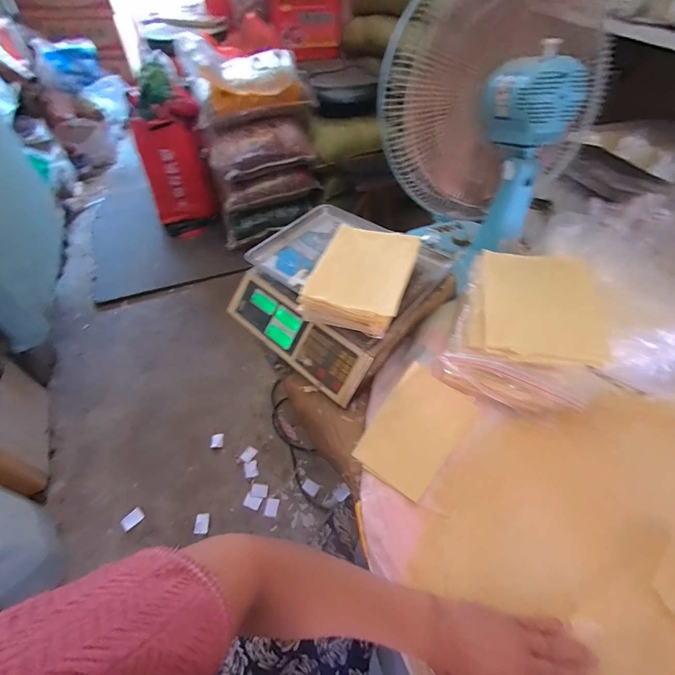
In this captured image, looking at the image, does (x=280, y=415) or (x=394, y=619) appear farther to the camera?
(x=280, y=415)

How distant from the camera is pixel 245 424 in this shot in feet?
3.567

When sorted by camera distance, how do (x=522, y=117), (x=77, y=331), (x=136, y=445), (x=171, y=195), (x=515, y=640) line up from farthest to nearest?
(x=171, y=195)
(x=77, y=331)
(x=136, y=445)
(x=522, y=117)
(x=515, y=640)

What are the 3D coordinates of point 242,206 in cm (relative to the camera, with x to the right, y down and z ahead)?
(-41.7, -57.4, 153.8)

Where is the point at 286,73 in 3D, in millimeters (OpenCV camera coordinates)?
(-208, -1076, 1427)

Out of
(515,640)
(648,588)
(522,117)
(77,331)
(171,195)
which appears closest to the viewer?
(515,640)

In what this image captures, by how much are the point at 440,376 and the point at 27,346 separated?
110.3 cm

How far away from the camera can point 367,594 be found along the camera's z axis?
1.067ft

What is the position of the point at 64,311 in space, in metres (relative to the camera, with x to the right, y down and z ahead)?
(-1.044, -0.100, 1.337)

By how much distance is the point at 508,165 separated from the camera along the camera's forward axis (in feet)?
1.984

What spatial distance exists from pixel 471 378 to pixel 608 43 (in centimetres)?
67.9

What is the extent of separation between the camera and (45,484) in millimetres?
929

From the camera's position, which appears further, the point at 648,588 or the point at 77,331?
the point at 77,331

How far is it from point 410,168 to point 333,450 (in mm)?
554

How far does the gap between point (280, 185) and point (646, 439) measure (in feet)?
4.971

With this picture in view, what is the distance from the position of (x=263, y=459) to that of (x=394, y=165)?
0.828 m

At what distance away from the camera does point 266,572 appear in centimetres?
29.0

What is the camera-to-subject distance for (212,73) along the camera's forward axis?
1.262 meters

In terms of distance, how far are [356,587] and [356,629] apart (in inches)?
1.29

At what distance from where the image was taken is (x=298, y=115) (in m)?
1.497

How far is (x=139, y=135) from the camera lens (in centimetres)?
136.5

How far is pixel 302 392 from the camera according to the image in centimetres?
63.4

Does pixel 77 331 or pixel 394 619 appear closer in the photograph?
pixel 394 619
